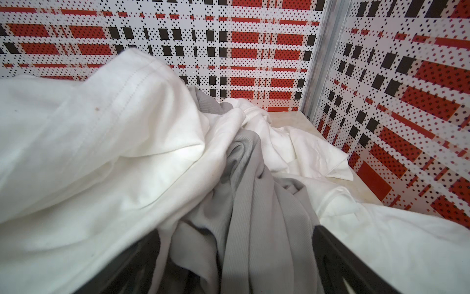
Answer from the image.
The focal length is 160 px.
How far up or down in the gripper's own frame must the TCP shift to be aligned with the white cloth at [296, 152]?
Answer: Move the gripper 0.026m down.
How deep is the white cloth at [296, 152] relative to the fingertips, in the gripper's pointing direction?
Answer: 0.136m along the approach axis.
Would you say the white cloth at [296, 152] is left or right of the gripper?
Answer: It's right for the white cloth at [296, 152].
